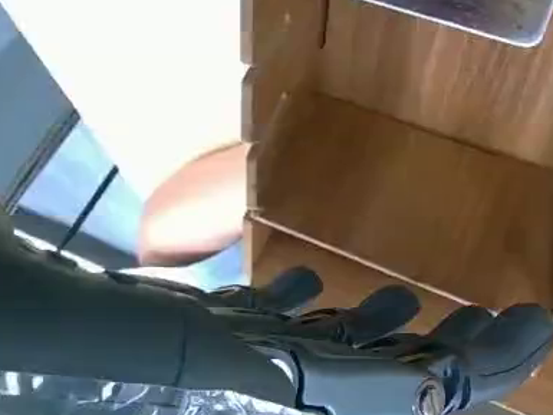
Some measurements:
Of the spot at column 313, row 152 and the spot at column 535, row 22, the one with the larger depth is the spot at column 313, row 152.
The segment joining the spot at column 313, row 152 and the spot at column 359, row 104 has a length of 2.6cm.
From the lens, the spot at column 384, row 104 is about 21.7cm away.
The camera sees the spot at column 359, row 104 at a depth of 22.3cm.
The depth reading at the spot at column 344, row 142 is 21.7cm.
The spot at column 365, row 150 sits 21.4cm from the camera.
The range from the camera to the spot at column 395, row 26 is 19.0cm.
